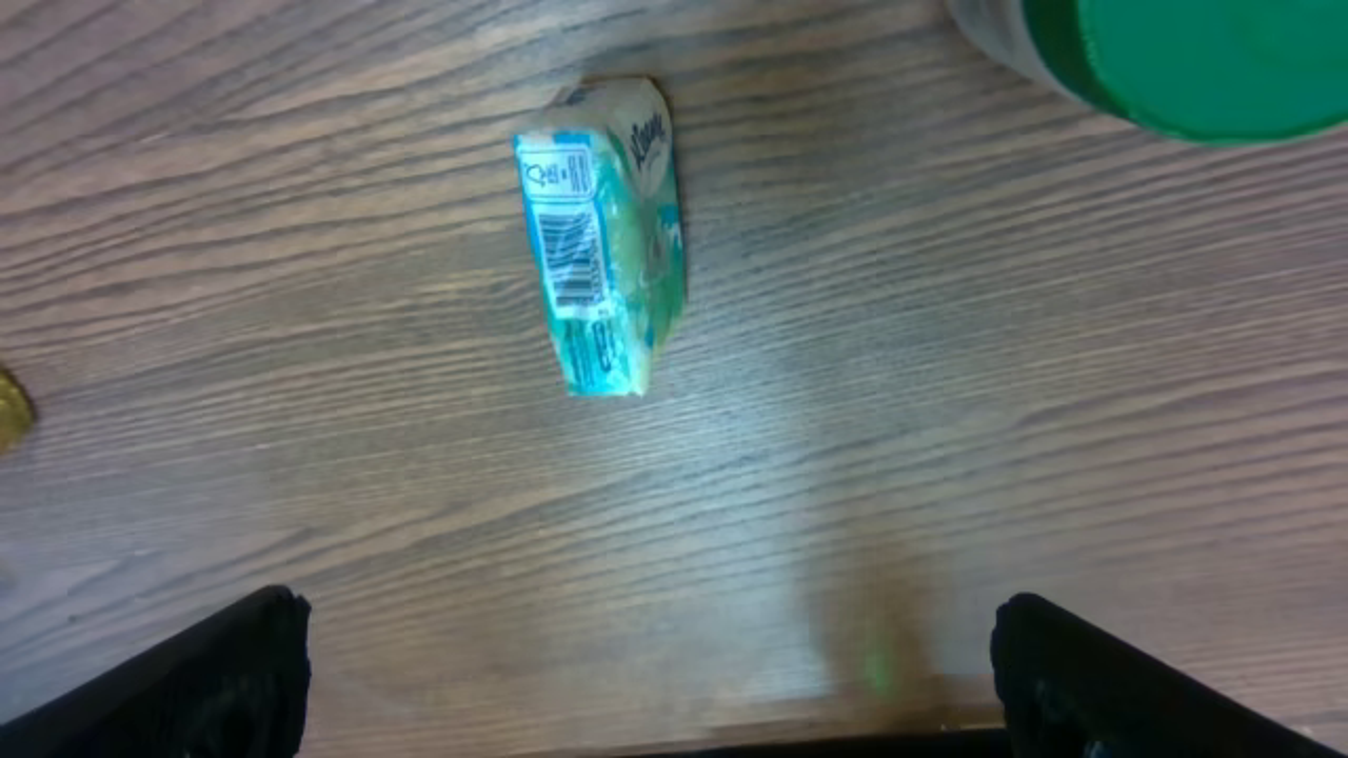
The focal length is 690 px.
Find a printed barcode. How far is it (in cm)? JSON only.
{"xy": [569, 228], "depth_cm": 16.0}
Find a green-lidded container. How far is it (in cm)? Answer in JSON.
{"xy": [1218, 72], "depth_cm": 10.5}
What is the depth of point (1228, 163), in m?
0.191
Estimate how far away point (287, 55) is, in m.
0.194
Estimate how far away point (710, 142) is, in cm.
19.8
